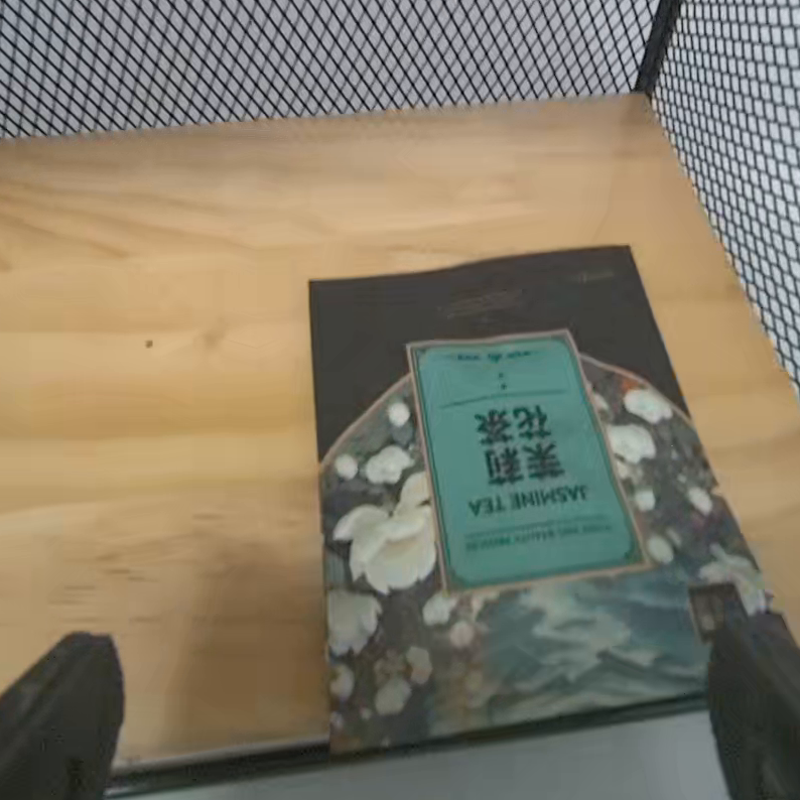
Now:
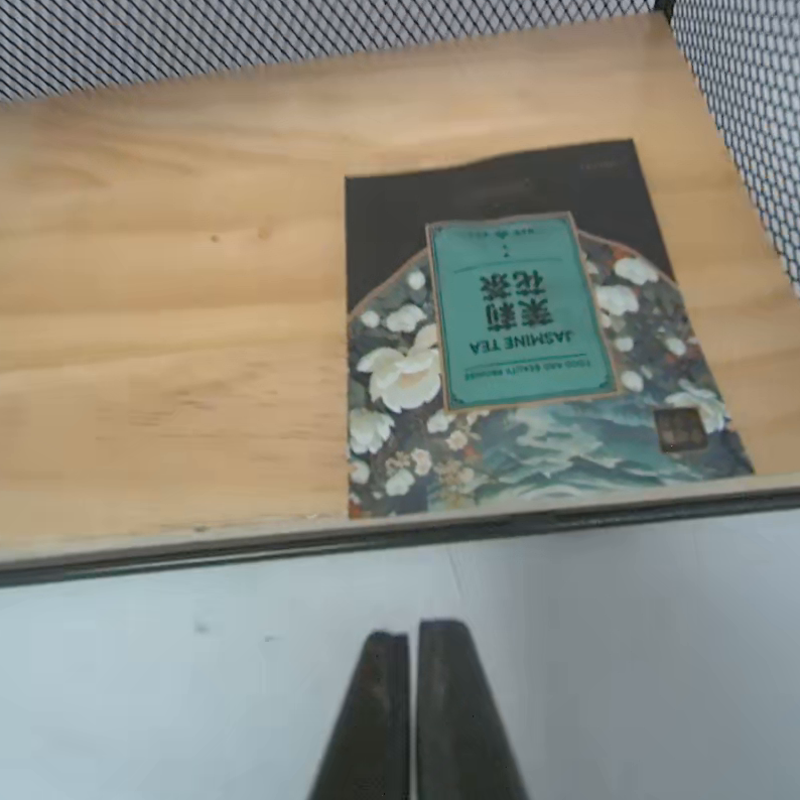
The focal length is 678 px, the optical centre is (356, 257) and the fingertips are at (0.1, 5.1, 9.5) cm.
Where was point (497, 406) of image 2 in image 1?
[507, 585]
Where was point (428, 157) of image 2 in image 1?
[403, 253]
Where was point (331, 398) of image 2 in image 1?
[303, 566]
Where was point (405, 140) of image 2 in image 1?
[375, 227]
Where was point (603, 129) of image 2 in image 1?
[596, 231]
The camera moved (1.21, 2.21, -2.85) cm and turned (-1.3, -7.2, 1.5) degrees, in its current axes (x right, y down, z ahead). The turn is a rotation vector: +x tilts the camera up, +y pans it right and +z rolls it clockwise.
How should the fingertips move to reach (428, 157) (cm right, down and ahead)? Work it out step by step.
In image 1: (403, 253)
Lens distortion: small, but non-square pixels can throw off triangulation
Depth ≈ 20.5 cm
Right of the camera ≈ 2.2 cm
Down from the camera ≈ -2.8 cm
Offset = (right, down, depth) - fingertips = (2.2, -2.8, 20.5) - (0.1, 5.1, 9.5) = (2.1, -7.9, 11.0) cm
Would the fingertips close on that exact spot? no
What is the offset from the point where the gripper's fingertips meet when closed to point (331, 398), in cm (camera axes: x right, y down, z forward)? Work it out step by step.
In image 1: (303, 566)
Lens distortion: small
Corrected for the turn = (303, 566) rotated by (1.3, 7.2, -1.5) degrees = (396, 547)
Shift in y = 547 - 398 = 149 px
Pixels from centre = 547 - 257 = 290 px
Depth = (focal length × move down - pixels from centre × move ahead) / shift = (678 × 2.21 - 290 × (-2.85)) / 149 = (1498.38 - (-826.5)) / 149 = 2324.88 / 149 = 15.6 cm
Right of the camera ≈ -0.6 cm
Down from the camera ≈ 3.0 cm
Offset = (right, down, depth) - fingertips = (-0.6, 3.0, 15.6) - (0.1, 5.1, 9.5) = (-0.7, -2.1, 6.1) cm
Would the fingertips close on that exact spot? no
